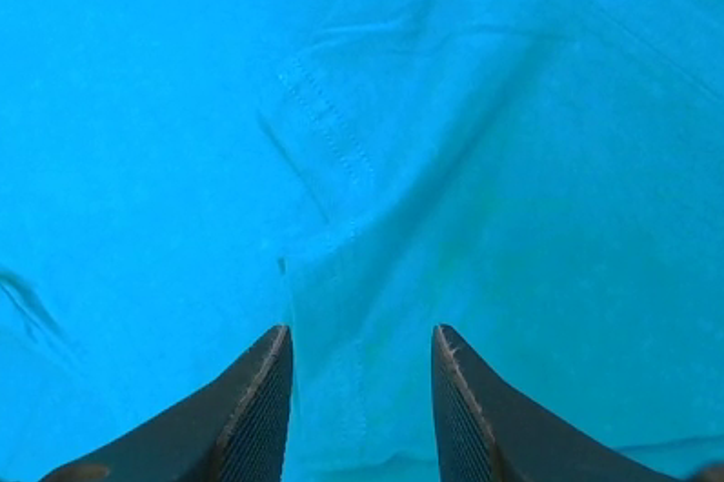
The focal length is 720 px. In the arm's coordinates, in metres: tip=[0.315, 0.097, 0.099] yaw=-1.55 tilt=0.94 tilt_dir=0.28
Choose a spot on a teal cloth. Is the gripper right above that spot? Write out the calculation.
Teal cloth: at (573, 86)
Where the gripper would land: (451, 316)
Error right in the image ≈ 0.039 m
Error up in the image ≈ 0.069 m
Image right, in the arm's axes = (cos(yaw), sin(yaw)) = (cos(-1.55), sin(-1.55)) = (0.021, -1.000)
Image up, in the arm's axes = (-sin(yaw), cos(yaw)) = (1.000, 0.021)
Move = error right * image right + error up * image up = 0.039 * (0.021, -1.000) + 0.069 * (1.000, 0.021) = (0.070, -0.038) m
Goal = tip + move = (0.315, 0.097) + (0.070, -0.038) = (0.385, 0.059) m
Length of the move = sqrt(0.070^2 + (-0.038)^2) = 0.080 m
Lined up (within 0.02 m)? 0.080 >= 0.02, so no
